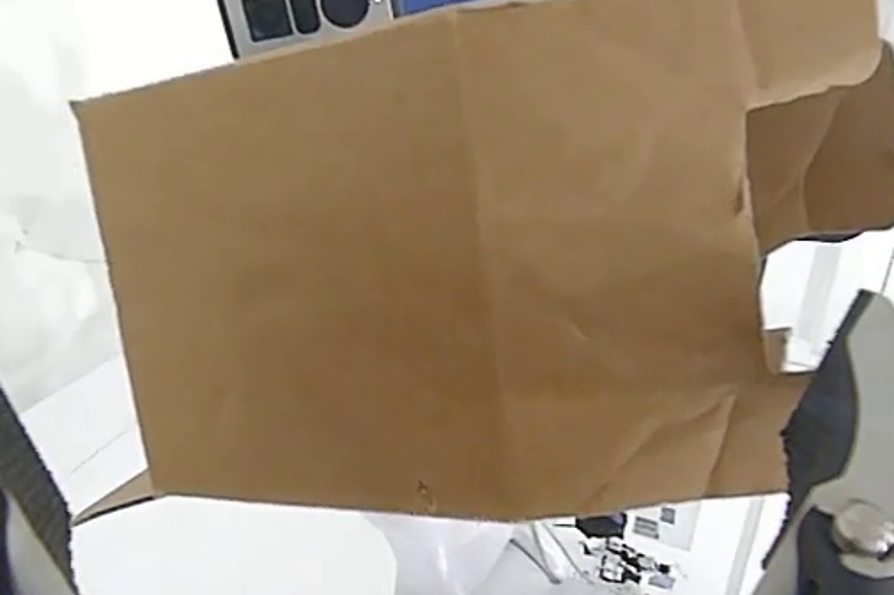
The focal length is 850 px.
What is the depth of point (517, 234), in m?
0.13
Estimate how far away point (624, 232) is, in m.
0.13
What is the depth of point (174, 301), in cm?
15.5
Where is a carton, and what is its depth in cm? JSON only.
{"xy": [461, 266], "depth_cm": 13.2}
